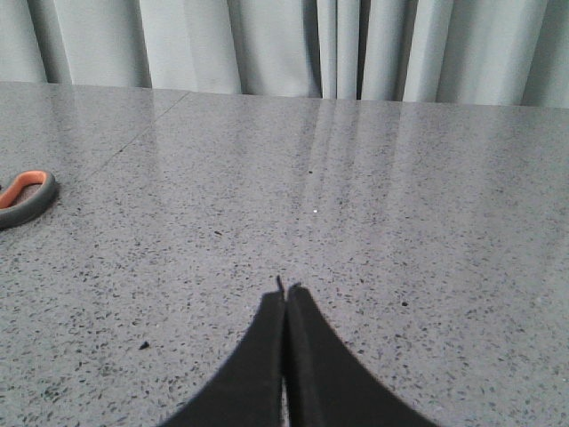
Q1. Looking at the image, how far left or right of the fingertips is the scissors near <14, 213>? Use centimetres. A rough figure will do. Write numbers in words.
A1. Eighteen centimetres left.

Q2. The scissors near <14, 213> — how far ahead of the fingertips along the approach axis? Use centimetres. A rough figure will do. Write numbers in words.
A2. Seventeen centimetres.

